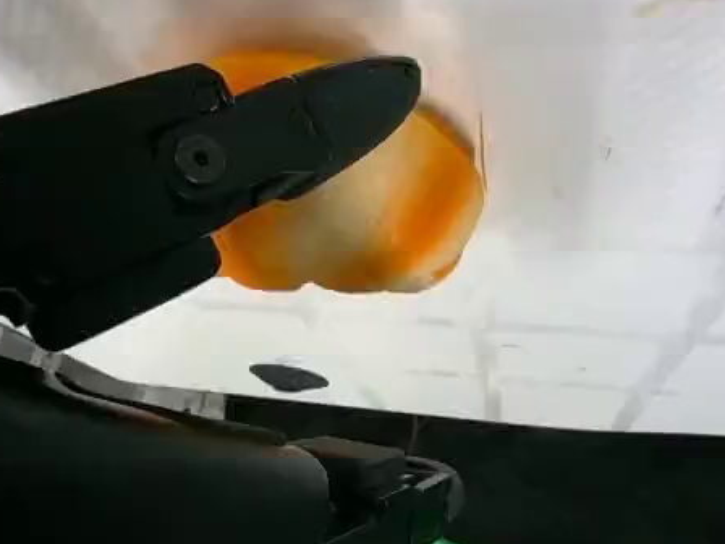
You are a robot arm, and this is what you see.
If you measured from the camera, how much farther would the point at column 452, row 431 be than the point at column 594, row 44 in millimetres? 683 mm, approximately.
Is the point at column 669, row 225 at a shallower depth than the point at column 539, row 321? True or false? true
How far away from the viewer does the point at column 575, row 125 sit in millimetres? About 165 mm.
400 mm: is the point at column 518, row 491 farther than that from the camera? True or false? true
Taking depth into account, what's the distance between the point at column 594, row 44 and the point at column 50, row 63 in millimetres? Approximately 139 mm.
How far apart are the point at column 518, row 491 and the point at column 452, row 431 in real space, point to point in millimetres? 109 mm
How far does the camera sit from the point at column 50, row 63 in millimetres? Roughly 173 mm.
